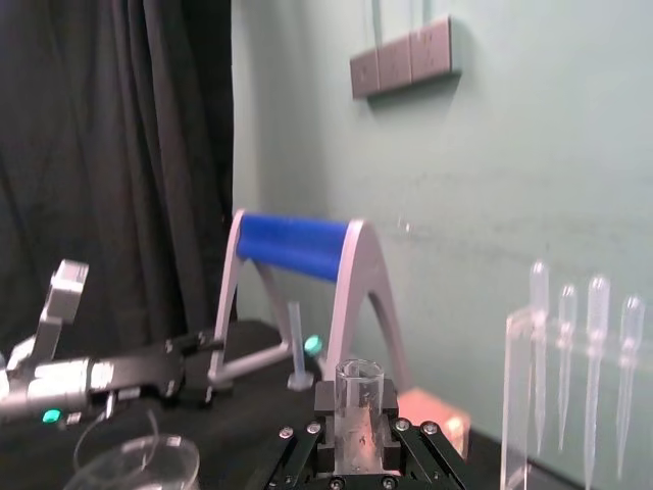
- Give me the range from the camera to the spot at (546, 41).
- 604 mm
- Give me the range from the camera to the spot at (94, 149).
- 1112 mm
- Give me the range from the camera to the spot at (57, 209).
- 1110 mm
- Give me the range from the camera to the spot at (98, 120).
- 1095 mm
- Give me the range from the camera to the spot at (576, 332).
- 347 mm
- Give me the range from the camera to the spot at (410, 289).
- 914 mm
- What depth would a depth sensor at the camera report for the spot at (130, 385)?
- 434 mm
